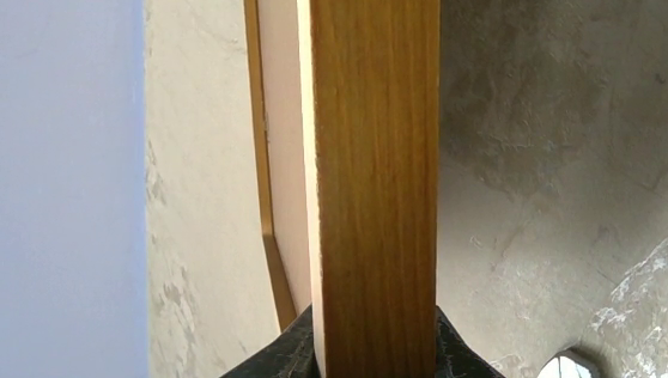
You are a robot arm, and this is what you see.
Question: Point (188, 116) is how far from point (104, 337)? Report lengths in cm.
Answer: 37.3 centimeters

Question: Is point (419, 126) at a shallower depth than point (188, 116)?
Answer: Yes

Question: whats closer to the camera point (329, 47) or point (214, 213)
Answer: Point (329, 47)

